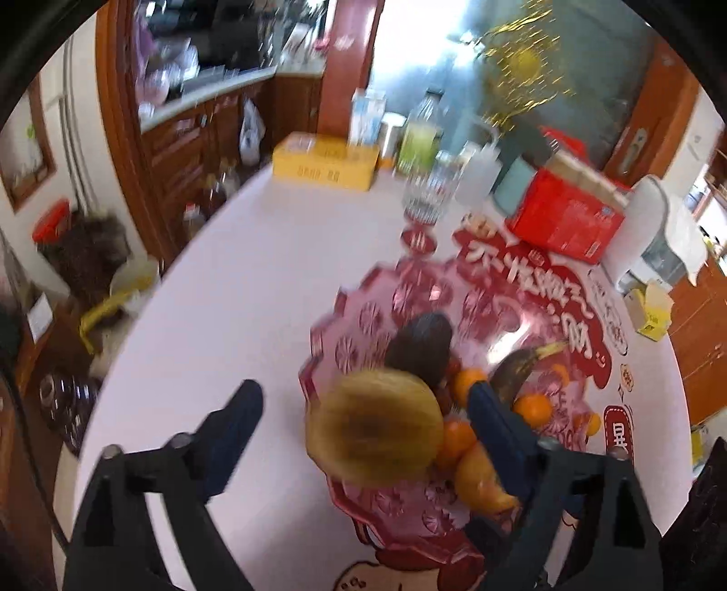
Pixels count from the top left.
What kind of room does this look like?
It looks like a dining area in a home, with a kitchen visible through a doorway.
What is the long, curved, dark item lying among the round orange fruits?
It is an overripe banana with darkened skin.
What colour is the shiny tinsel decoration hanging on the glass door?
Gold
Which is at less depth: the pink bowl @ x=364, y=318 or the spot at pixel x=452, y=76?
the pink bowl @ x=364, y=318
